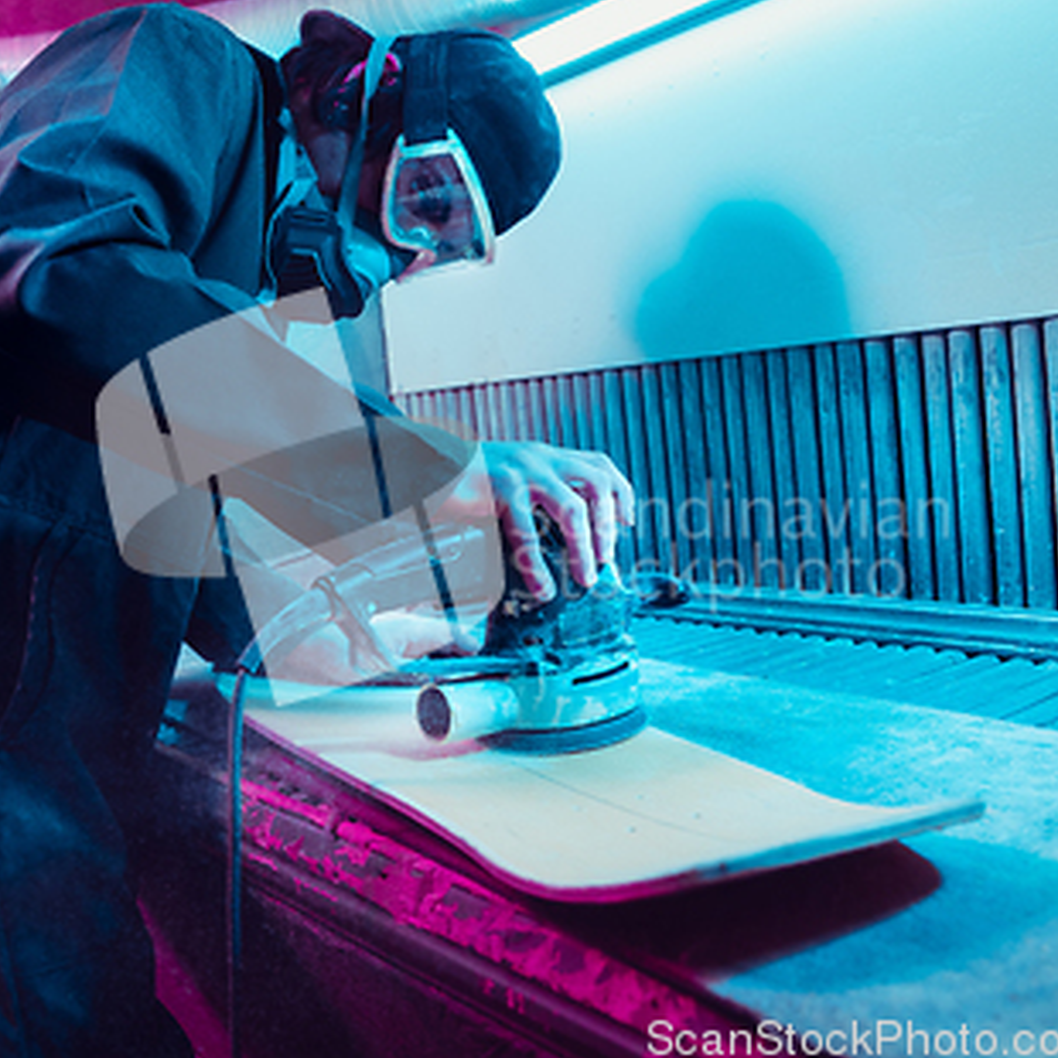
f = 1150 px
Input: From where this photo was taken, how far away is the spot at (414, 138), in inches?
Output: Around 45.4 in.
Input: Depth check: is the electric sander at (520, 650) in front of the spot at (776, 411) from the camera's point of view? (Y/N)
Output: Y
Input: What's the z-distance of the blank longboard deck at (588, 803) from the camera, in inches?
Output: That's 33.6 in.
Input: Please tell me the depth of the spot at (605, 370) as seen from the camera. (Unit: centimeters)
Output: The spot at (605, 370) sits about 195.7 cm away.
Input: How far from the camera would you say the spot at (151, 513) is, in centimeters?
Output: It's 93.3 cm away.
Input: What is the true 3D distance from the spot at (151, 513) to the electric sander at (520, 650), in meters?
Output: About 0.323 m.
